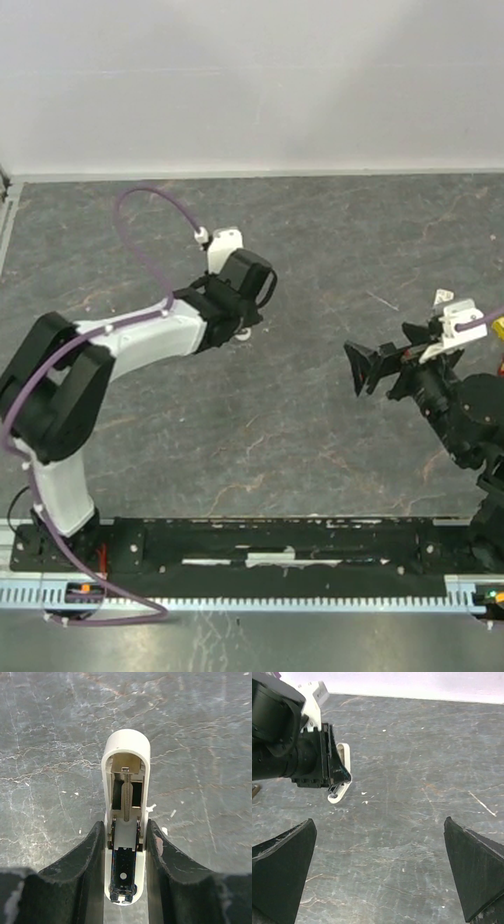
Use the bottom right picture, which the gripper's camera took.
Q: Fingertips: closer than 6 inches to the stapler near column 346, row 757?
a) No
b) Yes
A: a
